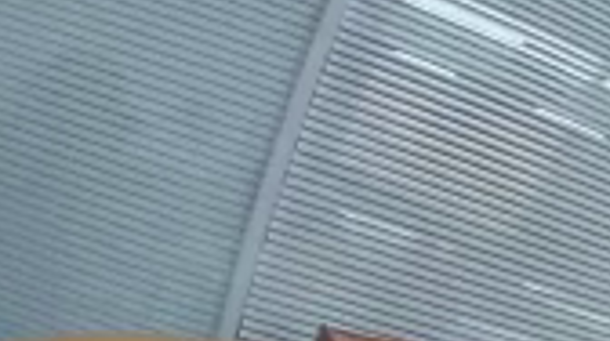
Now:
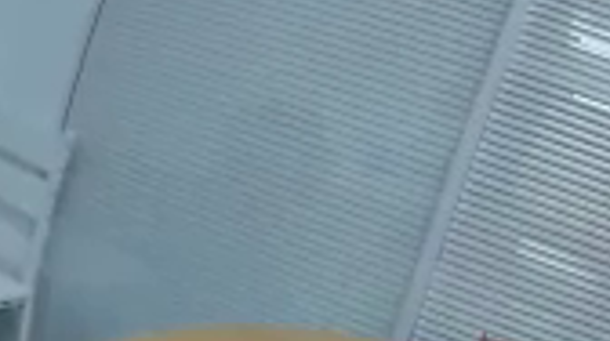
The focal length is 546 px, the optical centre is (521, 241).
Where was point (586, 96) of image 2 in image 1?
[417, 56]
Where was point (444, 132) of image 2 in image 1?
[266, 97]
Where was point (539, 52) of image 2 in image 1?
[371, 9]
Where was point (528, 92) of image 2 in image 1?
[359, 54]
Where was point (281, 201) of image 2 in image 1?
[80, 180]
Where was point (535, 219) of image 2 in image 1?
[361, 189]
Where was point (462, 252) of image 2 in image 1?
[290, 230]
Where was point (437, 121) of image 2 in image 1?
[258, 85]
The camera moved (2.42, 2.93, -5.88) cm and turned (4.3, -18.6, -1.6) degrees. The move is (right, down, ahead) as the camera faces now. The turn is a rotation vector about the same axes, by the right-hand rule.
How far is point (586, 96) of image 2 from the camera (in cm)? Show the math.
Match in image 1: (417, 56)
Lens distortion: too large to triangulate
Estimated depth ≈ 113.4 cm
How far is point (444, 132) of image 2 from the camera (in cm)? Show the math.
Match in image 1: (266, 97)
Lens distortion: too large to triangulate
Estimated depth ≈ 116.5 cm
